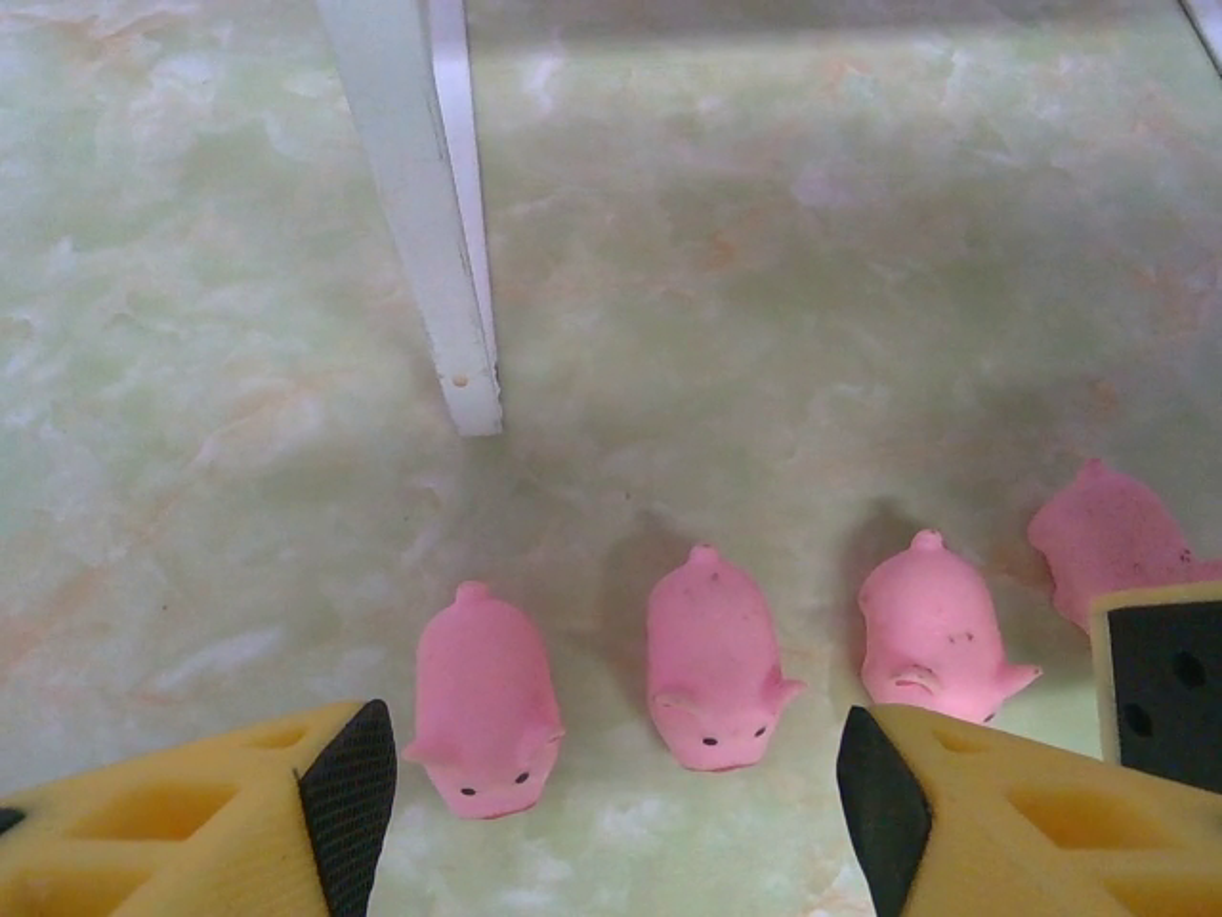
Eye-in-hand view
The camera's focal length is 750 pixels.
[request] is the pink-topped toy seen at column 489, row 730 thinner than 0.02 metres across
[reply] No.
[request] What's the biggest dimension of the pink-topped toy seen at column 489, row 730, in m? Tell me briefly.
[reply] Around 0.045 metres, longest side.
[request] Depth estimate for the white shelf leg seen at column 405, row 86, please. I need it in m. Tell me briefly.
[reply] Depth: 0.098 metres.
